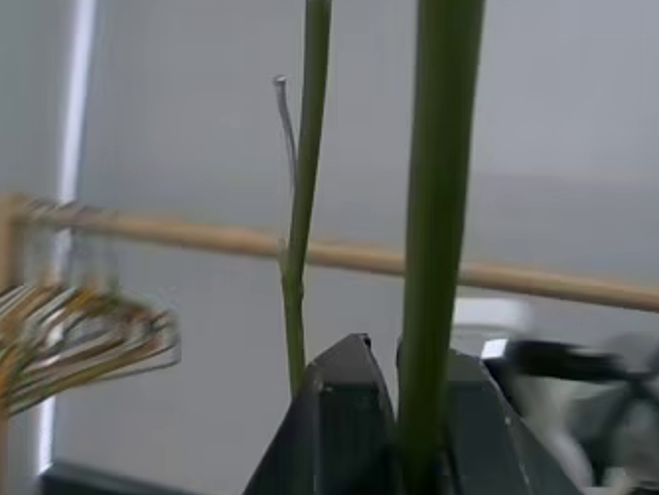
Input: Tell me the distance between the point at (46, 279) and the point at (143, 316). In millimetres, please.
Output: around 124 millimetres
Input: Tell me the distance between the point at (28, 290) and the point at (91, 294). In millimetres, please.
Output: around 67 millimetres
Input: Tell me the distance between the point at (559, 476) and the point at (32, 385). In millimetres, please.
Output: around 769 millimetres
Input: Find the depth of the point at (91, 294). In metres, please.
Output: around 0.847 metres
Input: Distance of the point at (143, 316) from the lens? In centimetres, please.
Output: around 90.9 centimetres
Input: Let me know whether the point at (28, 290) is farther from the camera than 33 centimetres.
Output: yes
